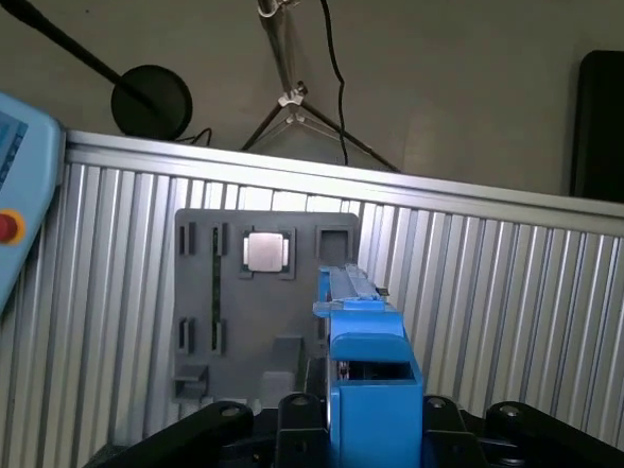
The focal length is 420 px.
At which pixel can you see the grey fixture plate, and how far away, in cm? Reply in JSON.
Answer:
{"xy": [266, 306], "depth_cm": 47.9}

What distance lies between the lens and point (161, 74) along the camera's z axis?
1305mm

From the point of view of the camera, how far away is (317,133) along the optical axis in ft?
4.275

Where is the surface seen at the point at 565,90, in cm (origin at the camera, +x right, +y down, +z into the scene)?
(80.9, -45.8, 133.0)

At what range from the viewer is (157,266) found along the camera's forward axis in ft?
1.590

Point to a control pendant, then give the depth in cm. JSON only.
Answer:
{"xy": [7, 198], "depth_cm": 44.8}

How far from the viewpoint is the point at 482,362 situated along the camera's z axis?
484mm

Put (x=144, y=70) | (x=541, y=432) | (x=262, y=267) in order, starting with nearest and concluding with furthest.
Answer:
1. (x=541, y=432)
2. (x=262, y=267)
3. (x=144, y=70)

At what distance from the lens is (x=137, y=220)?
1.593 ft

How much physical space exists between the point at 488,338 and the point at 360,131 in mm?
963

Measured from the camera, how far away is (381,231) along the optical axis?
486 millimetres

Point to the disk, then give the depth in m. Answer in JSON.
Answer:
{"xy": [369, 348], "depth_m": 0.118}

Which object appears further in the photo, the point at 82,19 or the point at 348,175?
the point at 82,19

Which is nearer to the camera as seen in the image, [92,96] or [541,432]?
[541,432]

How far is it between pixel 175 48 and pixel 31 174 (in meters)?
1.044

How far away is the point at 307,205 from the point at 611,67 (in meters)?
1.224

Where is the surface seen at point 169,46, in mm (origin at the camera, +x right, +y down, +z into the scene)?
(-449, -592, 1344)

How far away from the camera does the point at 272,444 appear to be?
10.5 centimetres

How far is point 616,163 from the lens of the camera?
1197mm

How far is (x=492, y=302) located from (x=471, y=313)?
2.8cm
